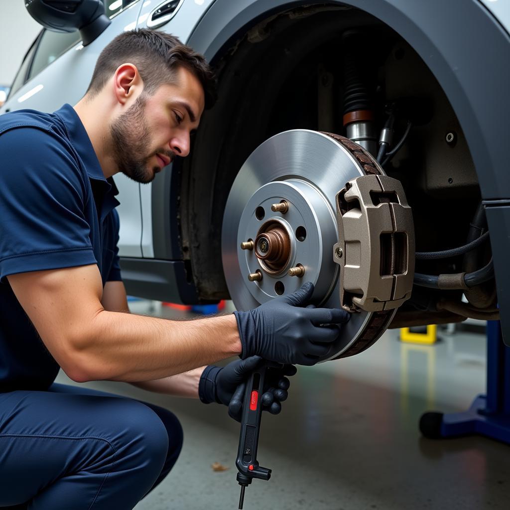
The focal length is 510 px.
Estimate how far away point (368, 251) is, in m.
0.669
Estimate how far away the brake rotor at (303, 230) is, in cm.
76.5
